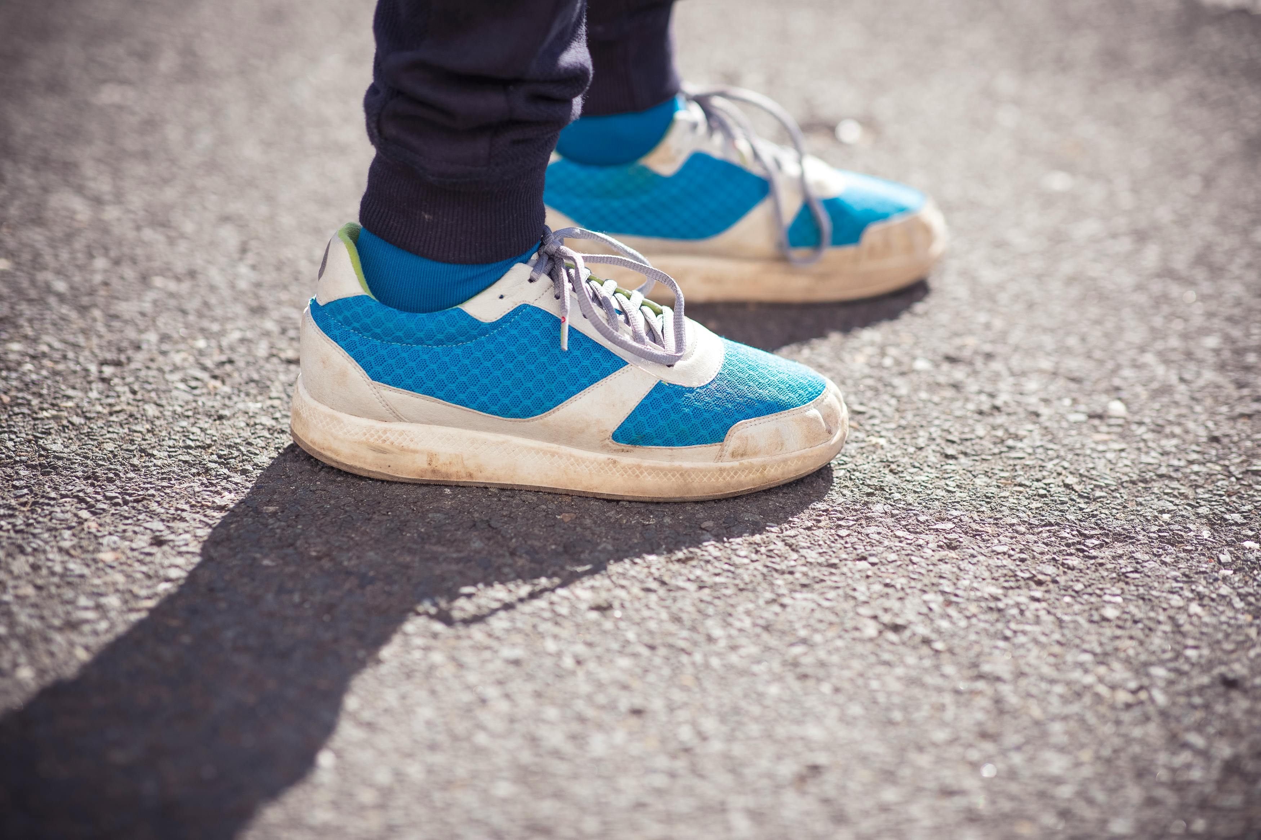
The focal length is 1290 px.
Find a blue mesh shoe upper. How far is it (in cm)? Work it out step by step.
Location: (549, 371)
Opposite edges: (318, 325), (810, 401)
Apparent size = √((810 − 318)² + (401 − 325)²) = 498 px
True size ≈ 23.7 cm
Depth = focal length × true size / apparent size = 1290 × 23.7 / 498 = 61.4 cm
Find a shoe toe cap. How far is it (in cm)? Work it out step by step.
Location: (789, 430)
Opposite edges: (719, 456), (846, 413)
Apparent size = √((846 − 719)² + (456 − 413)²) = 134 px
True size ≈ 6.7 cm
Depth = focal length × true size / apparent size = 1290 × 6.7 / 134 = 64.5 cm
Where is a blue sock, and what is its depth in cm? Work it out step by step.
Location: (424, 276)
Opposite edges: (363, 271), (529, 258)
Apparent size = √((529 − 363)² + (271 − 258)²) = 167 px
True size ≈ 7.9 cm
Depth = focal length × true size / apparent size = 1290 × 7.9 / 167 = 61.0 cm
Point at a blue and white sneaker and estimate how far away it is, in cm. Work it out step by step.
Location: (552, 387)
Opposite edges: (303, 360), (847, 425)
Apparent size = √((847 − 303)² + (425 − 360)²) = 548 px
True size ≈ 26.5 cm
Depth = focal length × true size / apparent size = 1290 × 26.5 / 548 = 62.4 cm
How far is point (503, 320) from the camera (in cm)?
60.8
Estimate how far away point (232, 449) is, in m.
0.660
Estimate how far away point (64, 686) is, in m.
0.516
